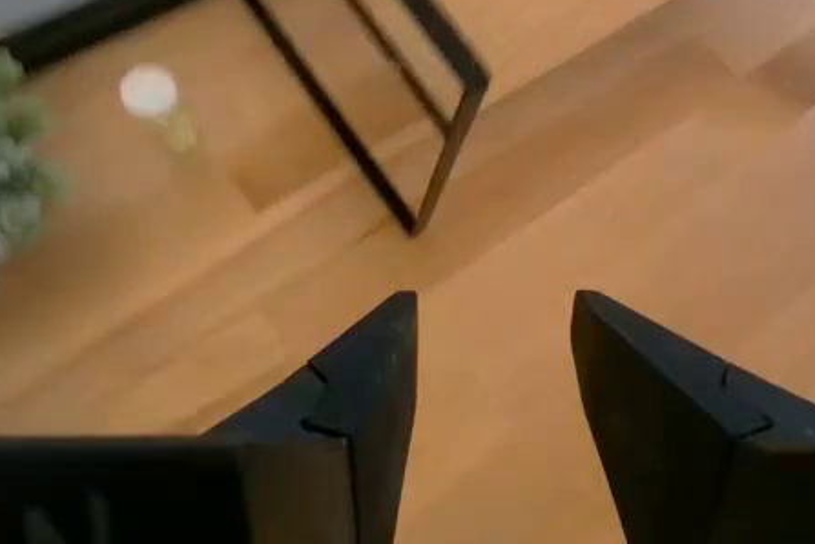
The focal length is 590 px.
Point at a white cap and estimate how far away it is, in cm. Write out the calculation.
Location: (148, 90)
Edge pixels: (121, 91), (177, 91)
Apparent size = 177 - 121 = 56 px
Actual size ~ 2.8 cm
Distance from the camera = focal length * actual size / apparent size = 590 * 2.8 / 56 = 29.5 cm
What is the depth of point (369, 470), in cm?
6.7
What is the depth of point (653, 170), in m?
0.41
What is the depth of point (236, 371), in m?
0.32
